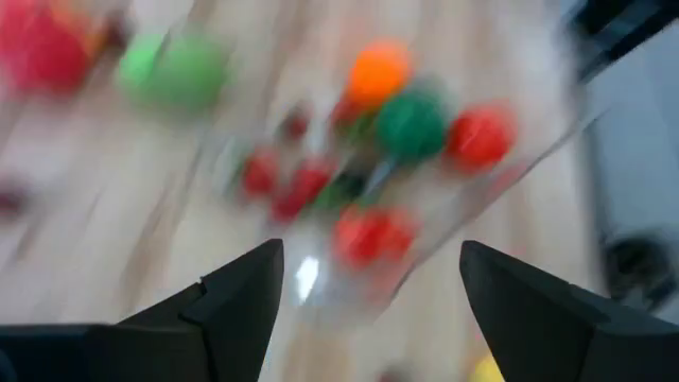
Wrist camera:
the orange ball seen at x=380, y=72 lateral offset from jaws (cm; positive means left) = -2
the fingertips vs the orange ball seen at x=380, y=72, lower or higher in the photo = lower
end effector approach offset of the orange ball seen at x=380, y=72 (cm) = 20
